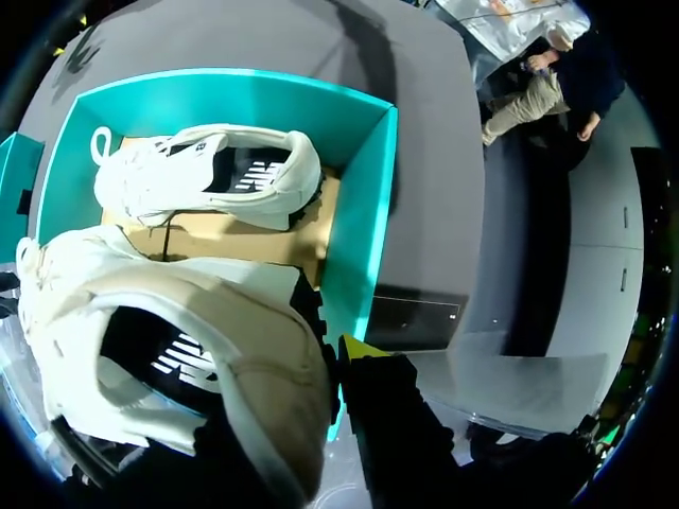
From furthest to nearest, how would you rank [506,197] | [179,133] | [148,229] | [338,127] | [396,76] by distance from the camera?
[506,197] → [396,76] → [148,229] → [338,127] → [179,133]

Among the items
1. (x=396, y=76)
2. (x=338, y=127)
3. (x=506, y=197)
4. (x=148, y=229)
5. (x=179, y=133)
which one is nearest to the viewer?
(x=179, y=133)

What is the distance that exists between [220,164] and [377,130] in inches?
6.31

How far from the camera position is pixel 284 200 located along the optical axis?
7.12 inches

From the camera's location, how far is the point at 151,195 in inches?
6.11

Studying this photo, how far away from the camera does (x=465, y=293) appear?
1.153ft

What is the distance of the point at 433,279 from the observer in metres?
0.33

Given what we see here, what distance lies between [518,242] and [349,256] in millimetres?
2058

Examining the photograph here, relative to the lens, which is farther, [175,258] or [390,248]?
[390,248]

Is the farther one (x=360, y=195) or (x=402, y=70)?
(x=402, y=70)

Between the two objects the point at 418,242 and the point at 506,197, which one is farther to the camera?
the point at 506,197

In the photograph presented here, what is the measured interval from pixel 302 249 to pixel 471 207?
0.31 meters

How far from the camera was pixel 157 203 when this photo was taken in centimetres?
16.1

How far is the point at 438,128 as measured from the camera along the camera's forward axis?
1.062ft

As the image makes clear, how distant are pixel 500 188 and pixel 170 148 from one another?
1993 mm

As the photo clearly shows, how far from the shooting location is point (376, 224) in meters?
0.15

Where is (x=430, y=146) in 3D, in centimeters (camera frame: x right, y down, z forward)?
(16.4, -17.9, 32.0)

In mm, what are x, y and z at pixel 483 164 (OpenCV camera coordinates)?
(305, -180, 353)

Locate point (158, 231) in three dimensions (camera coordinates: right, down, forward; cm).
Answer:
(-22.8, -2.9, 22.9)

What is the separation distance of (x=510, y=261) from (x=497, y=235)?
0.32m

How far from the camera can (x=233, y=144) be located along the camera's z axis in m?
0.20

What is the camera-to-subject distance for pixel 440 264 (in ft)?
1.09

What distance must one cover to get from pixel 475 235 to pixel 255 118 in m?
0.39
